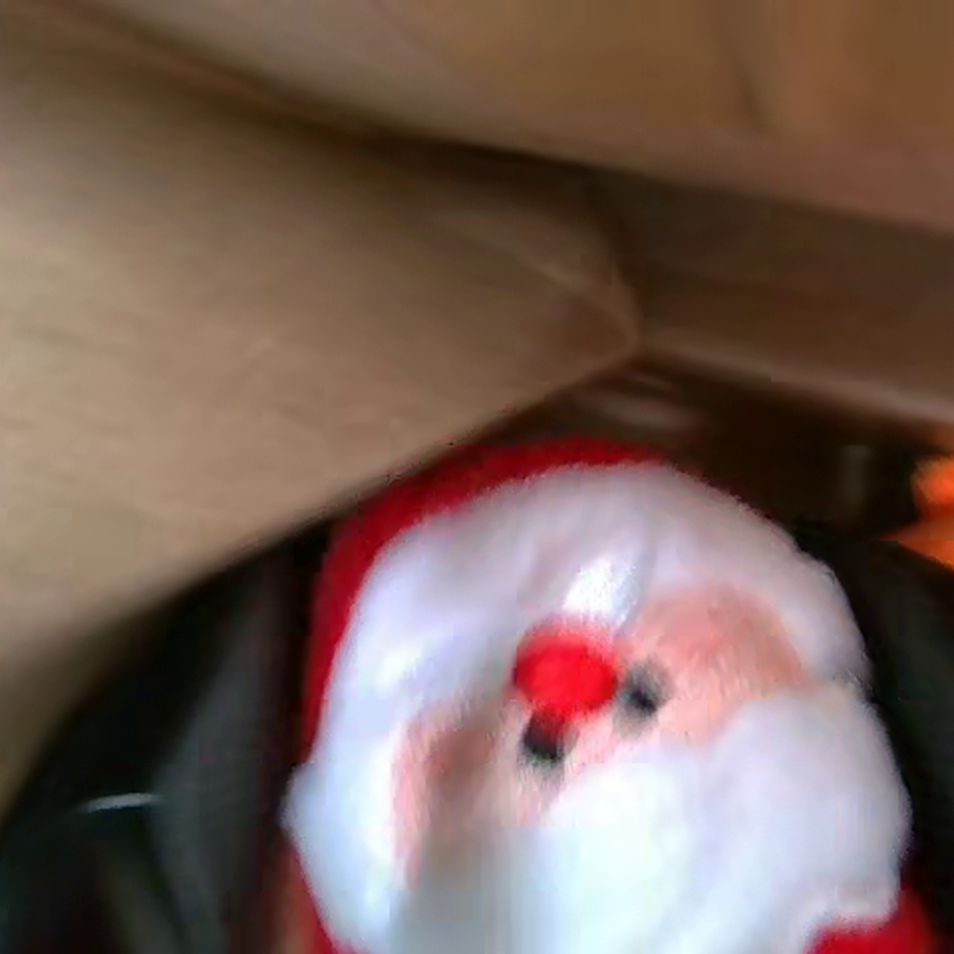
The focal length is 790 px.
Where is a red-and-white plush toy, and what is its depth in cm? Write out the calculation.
Pixel: (593, 736)
Endpoints: (307, 697), (863, 697)
Size in pixels = 863 - 307 = 556 px
Actual size ≈ 5.2 cm
Distance from the camera = focal length × actual size / size in pixels = 790 × 5.2 / 556 = 7.4 cm
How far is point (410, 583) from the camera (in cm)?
7.2
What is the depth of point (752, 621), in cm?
7.4
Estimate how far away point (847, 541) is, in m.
0.09
